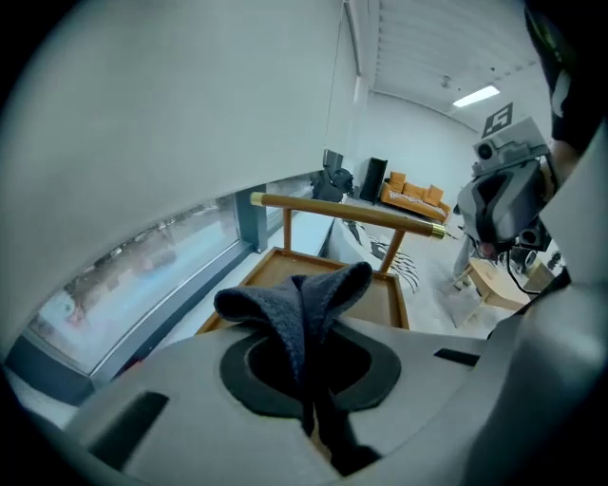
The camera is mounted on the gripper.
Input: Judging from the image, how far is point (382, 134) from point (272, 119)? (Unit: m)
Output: 3.45 meters
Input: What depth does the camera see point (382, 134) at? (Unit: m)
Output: 2.56 meters
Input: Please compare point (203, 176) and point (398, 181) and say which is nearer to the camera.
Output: Point (203, 176)
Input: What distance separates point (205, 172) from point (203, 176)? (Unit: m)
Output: 0.01 meters
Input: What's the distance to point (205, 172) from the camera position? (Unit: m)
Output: 0.28 meters
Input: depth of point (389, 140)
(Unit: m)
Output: 2.57 meters
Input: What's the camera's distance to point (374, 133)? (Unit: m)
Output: 2.61 meters
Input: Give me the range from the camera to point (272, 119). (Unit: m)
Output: 0.43 meters
